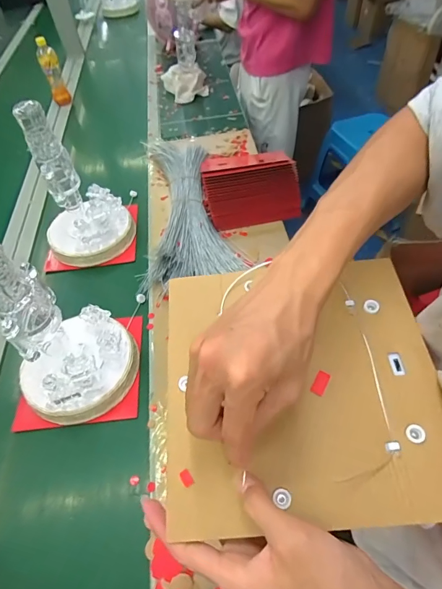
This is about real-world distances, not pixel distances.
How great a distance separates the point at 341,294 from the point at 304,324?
4.86 inches

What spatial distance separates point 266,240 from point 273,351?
2.318 ft

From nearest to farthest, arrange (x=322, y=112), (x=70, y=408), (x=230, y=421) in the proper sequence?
(x=230, y=421) → (x=70, y=408) → (x=322, y=112)

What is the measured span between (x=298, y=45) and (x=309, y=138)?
0.68 m

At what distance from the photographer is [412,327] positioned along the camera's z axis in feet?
1.04

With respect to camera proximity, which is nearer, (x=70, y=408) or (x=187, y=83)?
(x=70, y=408)

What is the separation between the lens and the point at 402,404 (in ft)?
0.94

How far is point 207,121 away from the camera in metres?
1.29

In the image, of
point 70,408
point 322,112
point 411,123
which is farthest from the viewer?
point 322,112

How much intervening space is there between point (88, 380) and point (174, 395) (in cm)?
34.3

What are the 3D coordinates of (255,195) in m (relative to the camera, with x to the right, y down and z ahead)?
(0.082, -0.238, 0.878)

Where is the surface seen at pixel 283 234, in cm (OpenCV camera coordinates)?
(15.5, -14.9, 91.2)

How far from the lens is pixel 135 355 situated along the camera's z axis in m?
0.70

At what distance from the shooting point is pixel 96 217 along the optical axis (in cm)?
83.7

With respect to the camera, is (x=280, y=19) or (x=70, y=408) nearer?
(x=70, y=408)

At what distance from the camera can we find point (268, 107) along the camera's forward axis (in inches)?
52.19

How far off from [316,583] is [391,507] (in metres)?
0.08

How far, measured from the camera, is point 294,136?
1427 millimetres

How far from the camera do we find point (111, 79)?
1959 millimetres

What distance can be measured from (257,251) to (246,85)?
2.998 feet

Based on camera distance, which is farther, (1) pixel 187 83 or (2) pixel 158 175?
(1) pixel 187 83

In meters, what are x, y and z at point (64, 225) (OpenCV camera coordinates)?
(-0.383, -0.169, 0.898)

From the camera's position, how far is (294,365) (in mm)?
228
